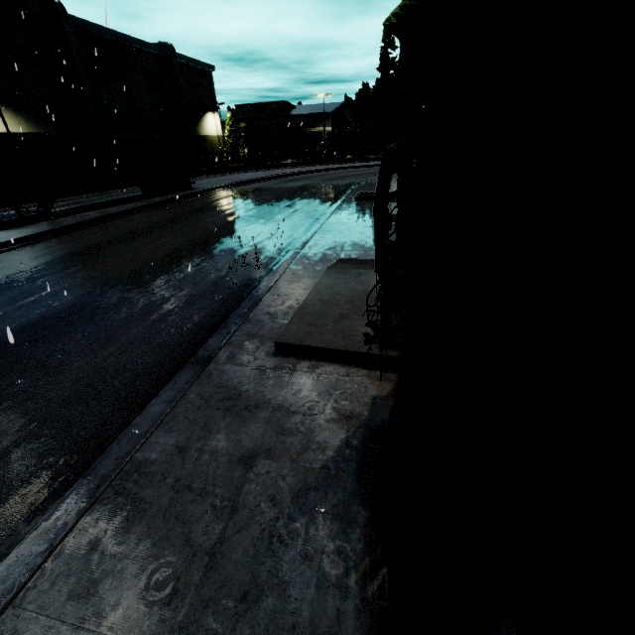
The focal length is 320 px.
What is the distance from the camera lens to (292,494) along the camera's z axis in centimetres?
287

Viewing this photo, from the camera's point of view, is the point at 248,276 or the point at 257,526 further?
the point at 248,276

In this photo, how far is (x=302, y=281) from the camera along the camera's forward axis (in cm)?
733

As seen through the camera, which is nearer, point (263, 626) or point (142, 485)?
point (263, 626)

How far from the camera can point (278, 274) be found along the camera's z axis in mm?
7723

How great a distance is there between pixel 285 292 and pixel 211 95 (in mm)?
67109

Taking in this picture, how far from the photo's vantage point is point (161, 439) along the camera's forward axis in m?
3.48

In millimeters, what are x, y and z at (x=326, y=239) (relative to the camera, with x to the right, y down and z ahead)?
(309, -2555, 10414)

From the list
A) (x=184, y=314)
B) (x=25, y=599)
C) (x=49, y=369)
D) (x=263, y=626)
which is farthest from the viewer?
(x=184, y=314)

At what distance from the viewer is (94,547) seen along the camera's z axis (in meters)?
2.55

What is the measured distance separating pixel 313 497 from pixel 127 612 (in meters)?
1.49

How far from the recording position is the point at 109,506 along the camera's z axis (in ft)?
9.32

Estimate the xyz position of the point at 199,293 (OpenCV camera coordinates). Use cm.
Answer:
(-283, -59, 764)

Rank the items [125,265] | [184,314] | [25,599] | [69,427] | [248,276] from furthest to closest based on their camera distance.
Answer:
[125,265], [248,276], [184,314], [69,427], [25,599]

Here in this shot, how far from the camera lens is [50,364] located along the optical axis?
17.3 ft

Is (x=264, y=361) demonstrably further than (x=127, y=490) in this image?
Yes

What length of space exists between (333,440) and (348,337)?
168 cm

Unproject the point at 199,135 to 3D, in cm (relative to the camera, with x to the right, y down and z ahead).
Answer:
(-2067, -3200, 5581)

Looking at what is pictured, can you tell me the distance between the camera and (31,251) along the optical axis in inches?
460

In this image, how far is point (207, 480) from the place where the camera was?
9.92 feet

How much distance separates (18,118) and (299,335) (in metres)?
42.9

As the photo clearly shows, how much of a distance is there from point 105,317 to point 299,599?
21.5 ft

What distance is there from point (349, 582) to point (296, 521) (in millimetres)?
597
